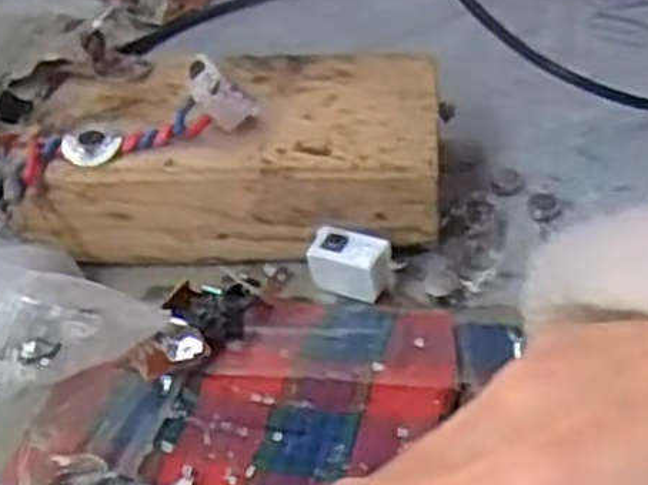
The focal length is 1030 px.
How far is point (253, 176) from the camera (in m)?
0.349
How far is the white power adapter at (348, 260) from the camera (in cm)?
33.7
